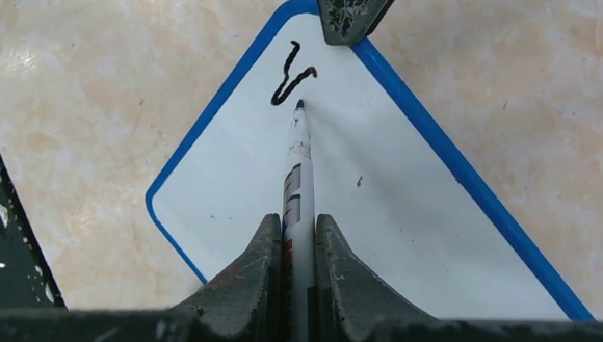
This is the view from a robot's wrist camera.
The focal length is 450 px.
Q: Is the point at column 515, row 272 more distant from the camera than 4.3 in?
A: yep
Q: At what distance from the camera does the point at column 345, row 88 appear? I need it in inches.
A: About 6.7 in from the camera.
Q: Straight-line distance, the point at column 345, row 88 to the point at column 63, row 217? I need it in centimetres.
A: Approximately 25.5 cm.
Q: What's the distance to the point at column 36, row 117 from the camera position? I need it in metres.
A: 0.328 m, roughly.
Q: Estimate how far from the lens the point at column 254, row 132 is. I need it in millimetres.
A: The camera is 210 mm from the point at column 254, row 132.
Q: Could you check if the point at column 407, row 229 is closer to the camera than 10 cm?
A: nope
